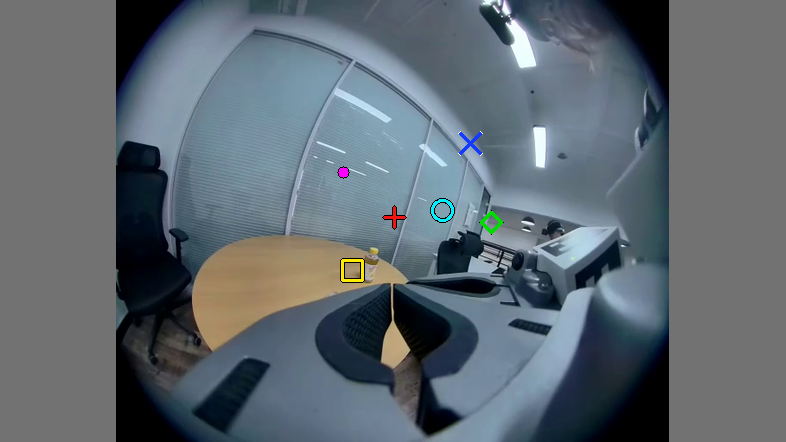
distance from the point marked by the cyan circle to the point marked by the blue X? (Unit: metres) About 1.47 meters
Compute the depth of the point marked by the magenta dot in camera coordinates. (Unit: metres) About 0.98 meters
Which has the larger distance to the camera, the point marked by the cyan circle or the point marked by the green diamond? The point marked by the green diamond
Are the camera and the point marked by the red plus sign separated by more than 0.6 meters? Yes
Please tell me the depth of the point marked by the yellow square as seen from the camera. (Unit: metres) About 0.67 meters
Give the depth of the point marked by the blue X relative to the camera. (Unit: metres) About 1.99 meters
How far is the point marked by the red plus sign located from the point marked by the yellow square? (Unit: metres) About 0.82 meters
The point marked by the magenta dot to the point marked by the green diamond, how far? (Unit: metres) About 4.80 meters
